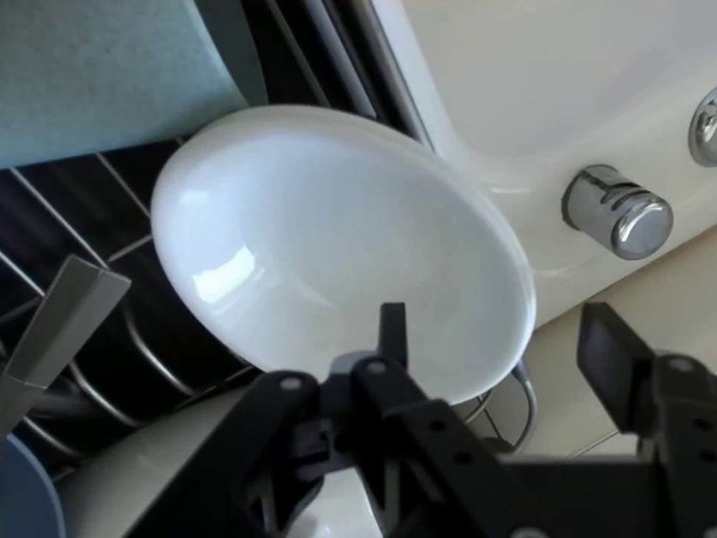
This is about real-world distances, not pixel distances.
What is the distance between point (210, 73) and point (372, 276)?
0.088m

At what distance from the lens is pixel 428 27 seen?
0.942ft

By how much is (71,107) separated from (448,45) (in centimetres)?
20.5

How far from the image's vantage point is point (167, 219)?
6.84 inches

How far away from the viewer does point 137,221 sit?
0.844 ft

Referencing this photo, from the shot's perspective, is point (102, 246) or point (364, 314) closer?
point (364, 314)

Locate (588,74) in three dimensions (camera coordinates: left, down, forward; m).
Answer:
(-0.138, -0.116, 0.320)

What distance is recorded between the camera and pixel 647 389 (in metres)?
0.124

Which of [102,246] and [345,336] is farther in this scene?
[102,246]

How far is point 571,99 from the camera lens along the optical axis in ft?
1.065

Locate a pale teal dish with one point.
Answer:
(64, 83)

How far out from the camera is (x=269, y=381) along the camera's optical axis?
0.384 ft

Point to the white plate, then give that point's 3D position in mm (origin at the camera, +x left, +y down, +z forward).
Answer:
[332,224], at (8, -15, 185)

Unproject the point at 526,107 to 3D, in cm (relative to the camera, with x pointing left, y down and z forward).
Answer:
(-10.0, -9.6, 32.1)

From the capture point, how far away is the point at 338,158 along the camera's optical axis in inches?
5.98

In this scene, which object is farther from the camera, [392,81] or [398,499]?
[392,81]

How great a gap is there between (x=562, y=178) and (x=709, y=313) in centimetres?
14.5

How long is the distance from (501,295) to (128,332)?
0.178 m

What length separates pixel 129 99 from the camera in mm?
149
